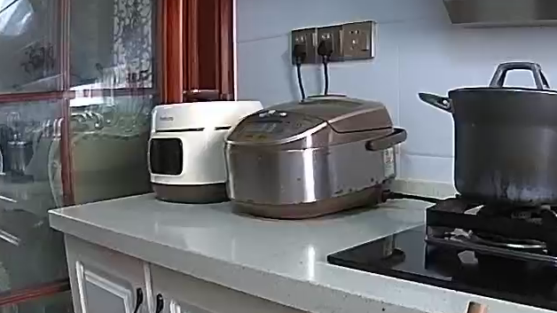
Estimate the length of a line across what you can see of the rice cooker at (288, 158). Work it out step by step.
Physical span ≈ 32.9 cm
Edge pixels: (228, 162), (395, 151)
Apparent span = √((395 - 228)² + (162 - 151)²) = 167 px
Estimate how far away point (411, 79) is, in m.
1.171
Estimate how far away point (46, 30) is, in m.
1.236
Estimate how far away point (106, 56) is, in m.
1.394
